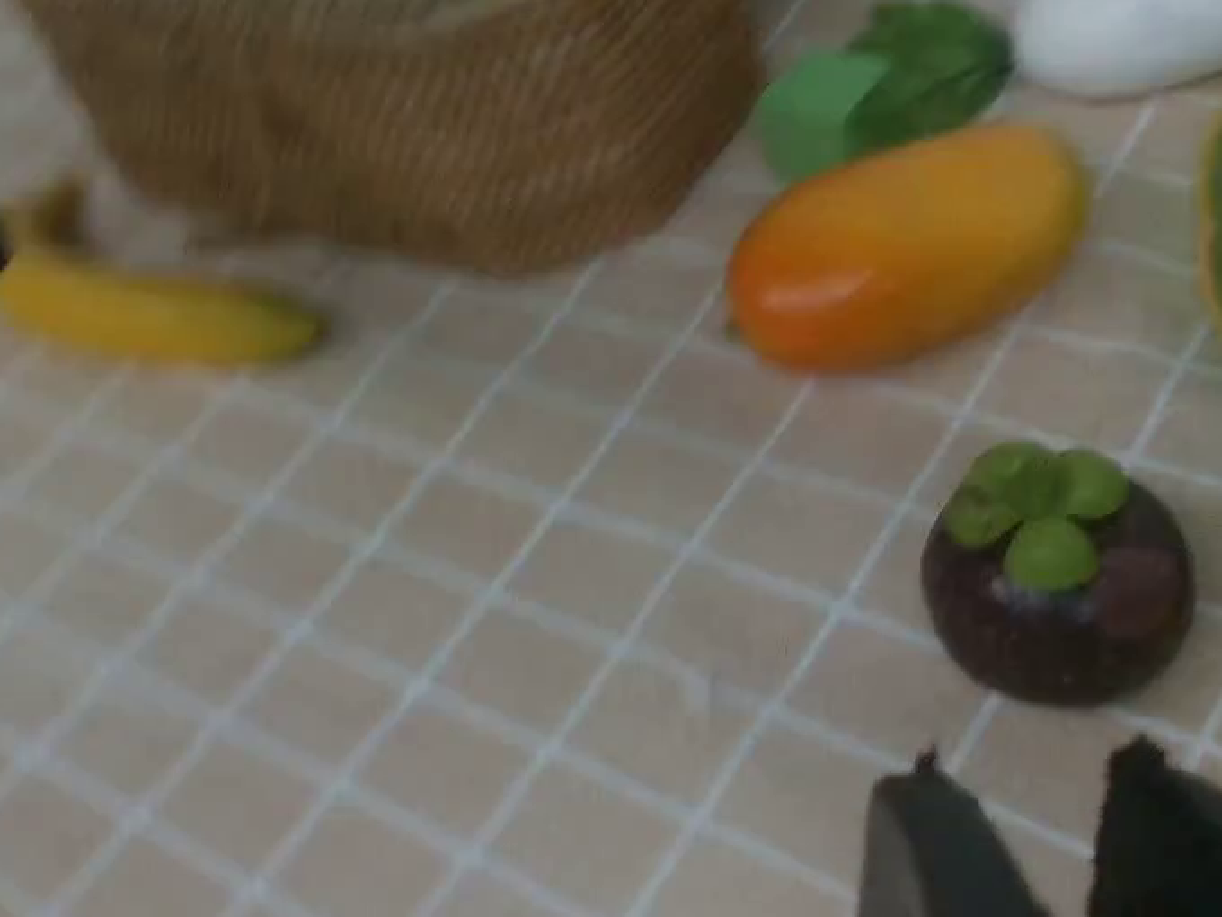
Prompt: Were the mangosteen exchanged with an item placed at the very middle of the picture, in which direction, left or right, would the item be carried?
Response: right

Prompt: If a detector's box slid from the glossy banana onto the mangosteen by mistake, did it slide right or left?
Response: right

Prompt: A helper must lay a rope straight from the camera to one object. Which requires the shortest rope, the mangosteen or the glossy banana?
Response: the mangosteen

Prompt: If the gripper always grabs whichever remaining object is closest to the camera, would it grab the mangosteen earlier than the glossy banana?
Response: yes

